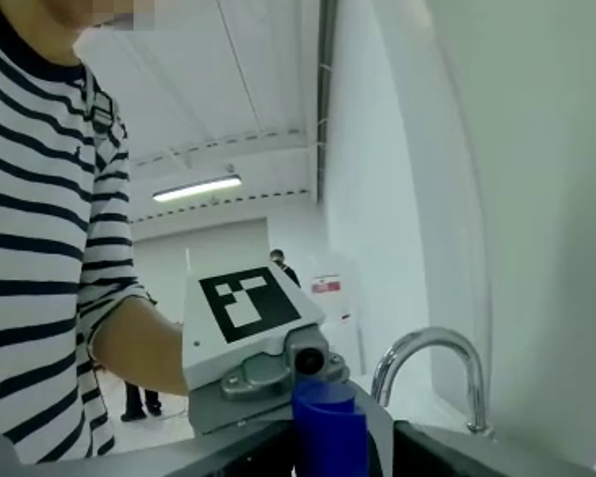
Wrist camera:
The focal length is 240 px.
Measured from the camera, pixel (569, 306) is 0.24 m away.
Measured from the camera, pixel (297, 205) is 4.30 m away.
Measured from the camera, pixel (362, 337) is 1.36 m away.
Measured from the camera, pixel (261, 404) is 0.12 m away.
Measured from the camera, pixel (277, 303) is 0.16 m away.
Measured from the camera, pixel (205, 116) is 2.33 m away.
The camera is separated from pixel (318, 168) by 3.33 m.
